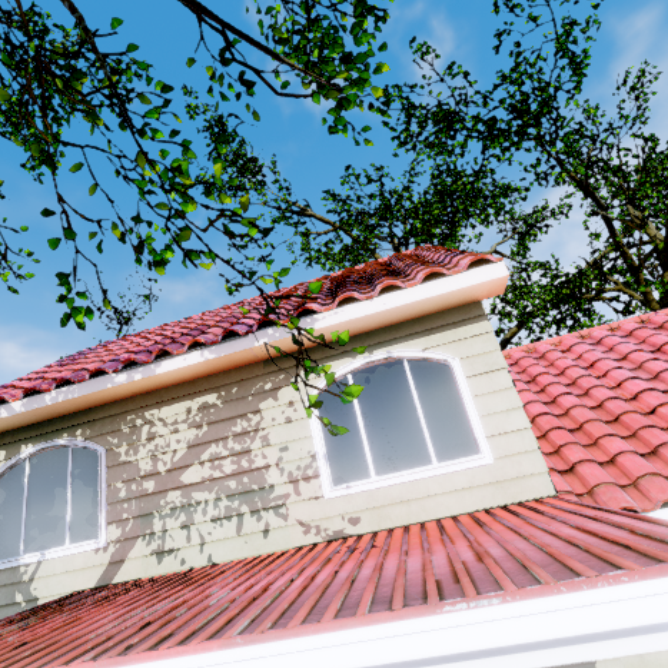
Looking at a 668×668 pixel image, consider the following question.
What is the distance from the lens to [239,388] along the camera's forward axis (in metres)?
6.26

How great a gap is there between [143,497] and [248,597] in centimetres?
344

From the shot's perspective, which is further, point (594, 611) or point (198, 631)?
point (198, 631)

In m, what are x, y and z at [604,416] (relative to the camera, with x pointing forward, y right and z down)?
(7.08, 3.98, 1.25)

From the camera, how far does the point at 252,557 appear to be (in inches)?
210

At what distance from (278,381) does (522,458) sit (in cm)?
312

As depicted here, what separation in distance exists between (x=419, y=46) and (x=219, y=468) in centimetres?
1698

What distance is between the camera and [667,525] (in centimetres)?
278

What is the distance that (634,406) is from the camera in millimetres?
7112

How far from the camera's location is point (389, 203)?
20490 millimetres

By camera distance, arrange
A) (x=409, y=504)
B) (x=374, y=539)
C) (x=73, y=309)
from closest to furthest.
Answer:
(x=73, y=309)
(x=374, y=539)
(x=409, y=504)

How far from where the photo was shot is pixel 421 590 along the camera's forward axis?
2489mm

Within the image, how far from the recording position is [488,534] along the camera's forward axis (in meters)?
3.72

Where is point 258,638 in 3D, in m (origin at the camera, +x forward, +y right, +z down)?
(2.18, -0.38, 1.51)

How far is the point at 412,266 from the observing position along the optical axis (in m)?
6.96

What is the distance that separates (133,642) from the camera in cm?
252

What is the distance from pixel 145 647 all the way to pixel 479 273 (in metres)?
4.99

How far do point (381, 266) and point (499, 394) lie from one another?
3.55 meters

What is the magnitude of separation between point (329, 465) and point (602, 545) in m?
3.42

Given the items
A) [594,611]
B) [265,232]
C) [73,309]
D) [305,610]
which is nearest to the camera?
[594,611]

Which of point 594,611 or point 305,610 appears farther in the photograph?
point 305,610

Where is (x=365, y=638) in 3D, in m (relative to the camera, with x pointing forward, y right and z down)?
(2.11, 0.14, 1.43)
